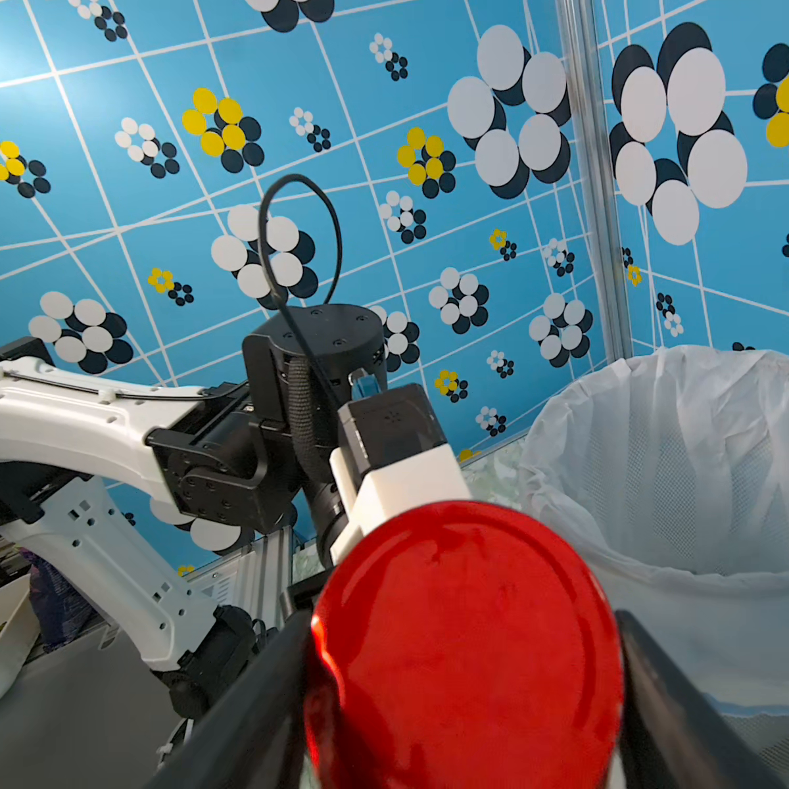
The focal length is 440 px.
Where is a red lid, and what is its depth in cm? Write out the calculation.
Pixel: (465, 667)
Opposite edges: (315, 643), (618, 646)
Size in the image = sqrt((618 - 315)**2 + (646 - 643)**2) = 303 px
Physical size ~ 5.5 cm
Depth = focal length * physical size / size in the image = 440 * 5.5 / 303 = 8.0 cm
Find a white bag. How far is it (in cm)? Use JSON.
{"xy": [728, 478], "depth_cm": 41.1}
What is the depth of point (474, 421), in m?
0.85
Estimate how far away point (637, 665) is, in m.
0.08
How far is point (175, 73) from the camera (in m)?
0.55
